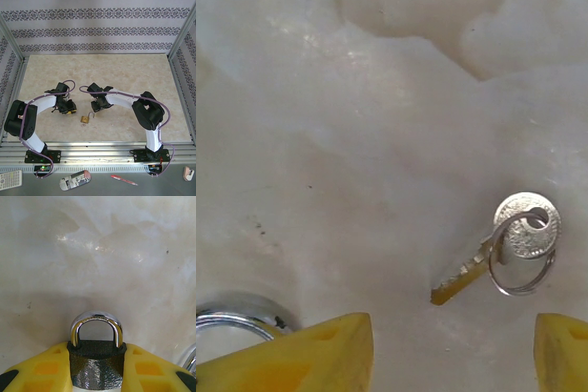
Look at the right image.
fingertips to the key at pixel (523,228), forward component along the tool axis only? 1.9 cm.
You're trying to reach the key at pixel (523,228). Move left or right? Right.
